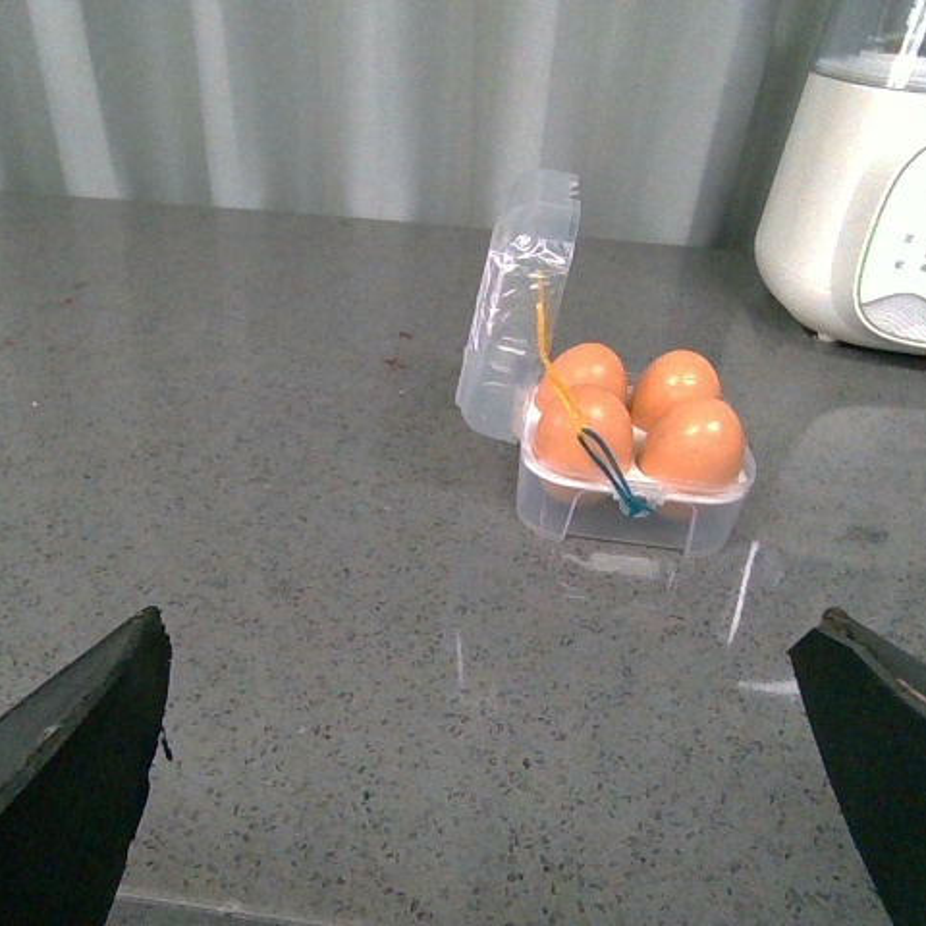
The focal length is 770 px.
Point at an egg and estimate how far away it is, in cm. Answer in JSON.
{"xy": [695, 444], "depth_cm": 31.3}
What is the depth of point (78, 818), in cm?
7.7
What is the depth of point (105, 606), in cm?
29.0
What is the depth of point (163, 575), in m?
0.306
